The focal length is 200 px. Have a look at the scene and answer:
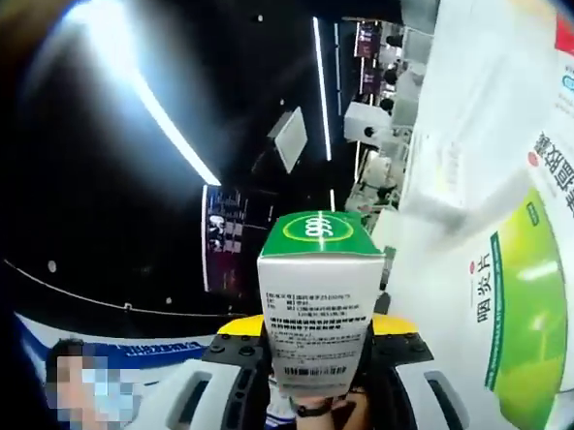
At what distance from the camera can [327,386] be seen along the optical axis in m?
0.089

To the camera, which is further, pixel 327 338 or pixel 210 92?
pixel 210 92

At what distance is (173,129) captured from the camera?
1.457m

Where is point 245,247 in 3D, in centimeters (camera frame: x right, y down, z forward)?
(-19.6, 15.1, 94.7)

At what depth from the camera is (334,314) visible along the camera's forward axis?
7.8cm

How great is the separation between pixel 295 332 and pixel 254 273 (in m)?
0.956

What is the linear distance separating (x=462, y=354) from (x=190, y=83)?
2.636 metres

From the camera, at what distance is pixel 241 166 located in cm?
298.9

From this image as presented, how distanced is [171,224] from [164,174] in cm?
61.3

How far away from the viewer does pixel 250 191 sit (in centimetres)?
86.9

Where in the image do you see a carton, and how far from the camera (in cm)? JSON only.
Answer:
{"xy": [319, 309], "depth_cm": 7.8}

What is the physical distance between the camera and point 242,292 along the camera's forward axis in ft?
3.389

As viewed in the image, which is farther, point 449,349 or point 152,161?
point 152,161

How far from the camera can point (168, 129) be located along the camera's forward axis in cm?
141.3

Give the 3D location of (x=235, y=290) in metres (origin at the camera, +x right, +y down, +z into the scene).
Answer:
(-0.287, 0.399, 1.030)

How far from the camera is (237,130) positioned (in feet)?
8.724

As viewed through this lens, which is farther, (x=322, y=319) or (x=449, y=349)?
(x=449, y=349)

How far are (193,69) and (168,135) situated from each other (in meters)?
0.991
